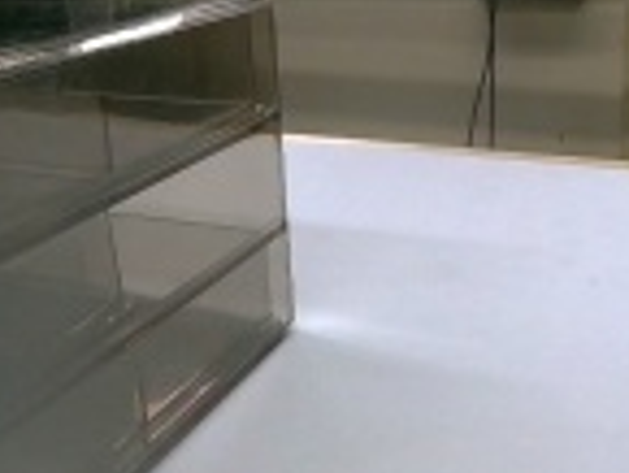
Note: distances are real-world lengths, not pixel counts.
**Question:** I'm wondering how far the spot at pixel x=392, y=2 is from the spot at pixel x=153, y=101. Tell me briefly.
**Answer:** 1.129 meters or so.

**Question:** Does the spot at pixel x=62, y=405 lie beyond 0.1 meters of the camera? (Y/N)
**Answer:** Y

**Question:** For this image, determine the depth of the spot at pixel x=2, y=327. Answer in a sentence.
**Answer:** Its depth is about 0.224 meters.

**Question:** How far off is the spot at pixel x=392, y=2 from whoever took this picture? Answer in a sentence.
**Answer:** I'd say 1.339 meters.

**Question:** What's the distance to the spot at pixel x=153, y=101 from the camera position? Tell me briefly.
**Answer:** Somewhere near 0.262 meters.

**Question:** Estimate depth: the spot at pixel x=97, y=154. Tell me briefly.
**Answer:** Maybe 0.246 meters.

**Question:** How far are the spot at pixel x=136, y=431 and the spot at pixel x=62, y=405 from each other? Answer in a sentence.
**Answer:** It's about 0.033 meters.

